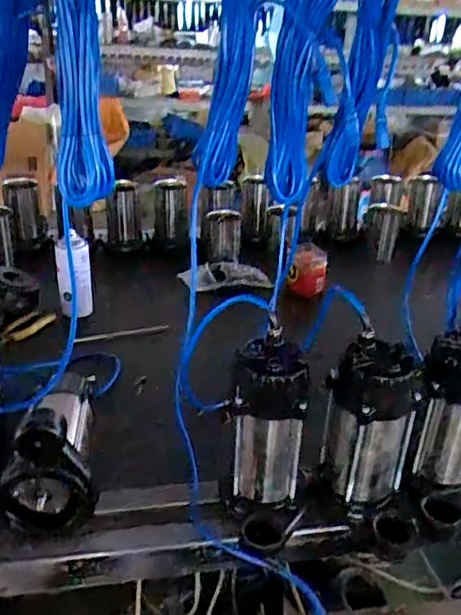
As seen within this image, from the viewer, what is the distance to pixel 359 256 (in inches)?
65.26

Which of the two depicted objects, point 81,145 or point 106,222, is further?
point 106,222

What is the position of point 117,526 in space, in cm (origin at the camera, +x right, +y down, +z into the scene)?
(-14.3, 27.7, 73.6)

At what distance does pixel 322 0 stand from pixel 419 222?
2.984ft

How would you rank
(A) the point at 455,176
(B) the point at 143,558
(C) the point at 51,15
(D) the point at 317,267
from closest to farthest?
(B) the point at 143,558, (C) the point at 51,15, (A) the point at 455,176, (D) the point at 317,267

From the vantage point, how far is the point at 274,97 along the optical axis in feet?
2.845

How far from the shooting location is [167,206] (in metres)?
1.554

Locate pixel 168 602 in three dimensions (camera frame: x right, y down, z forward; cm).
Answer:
(-14.3, 67.8, 133.7)

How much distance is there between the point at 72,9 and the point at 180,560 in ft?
2.347

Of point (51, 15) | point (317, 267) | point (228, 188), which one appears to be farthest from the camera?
point (228, 188)

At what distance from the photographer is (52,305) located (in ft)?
3.917

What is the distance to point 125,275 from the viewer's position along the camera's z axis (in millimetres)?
1450

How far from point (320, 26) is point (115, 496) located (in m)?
0.721

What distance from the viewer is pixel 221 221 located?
149.9cm

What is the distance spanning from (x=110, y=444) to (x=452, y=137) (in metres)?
0.750

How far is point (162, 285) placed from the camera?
1294 mm

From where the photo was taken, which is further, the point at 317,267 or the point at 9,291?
the point at 317,267

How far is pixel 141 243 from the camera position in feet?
5.122

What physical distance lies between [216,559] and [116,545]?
4.97 inches

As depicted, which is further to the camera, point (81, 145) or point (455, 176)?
point (455, 176)

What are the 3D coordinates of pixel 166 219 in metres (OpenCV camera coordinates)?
(-0.177, -0.244, 1.570)

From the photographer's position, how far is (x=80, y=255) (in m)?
1.142

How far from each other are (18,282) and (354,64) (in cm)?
78.3
